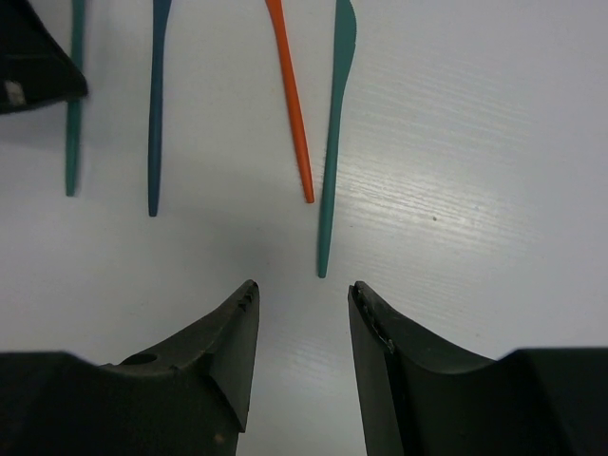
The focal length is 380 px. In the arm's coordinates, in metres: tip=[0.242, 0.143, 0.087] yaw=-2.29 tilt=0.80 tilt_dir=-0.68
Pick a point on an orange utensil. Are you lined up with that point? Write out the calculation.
Orange utensil: pixel (292, 89)
Spot straight below the gripper: (308, 260)
Gap right in the image ≈ -0.009 m
Gap up in the image ≈ 0.112 m
Image right, in the arm's axes = (cos(yaw), sin(yaw)) = (cos(-2.29), sin(-2.29)) = (-0.659, -0.752)
Image up, in the arm's axes = (-sin(yaw), cos(yaw)) = (0.752, -0.659)
Move = gap right × image right + gap up × image up = -0.009 × (-0.659, -0.752) + 0.112 × (0.752, -0.659) = (0.090, -0.067) m
Goal = tip + move = (0.242, 0.143) + (0.090, -0.067) = (0.332, 0.076) m
Distance to move = √(0.090² + (-0.067)²) = 0.112 m
Lined up (within 0.02 m)? 0.112 ≥ 0.02, so no
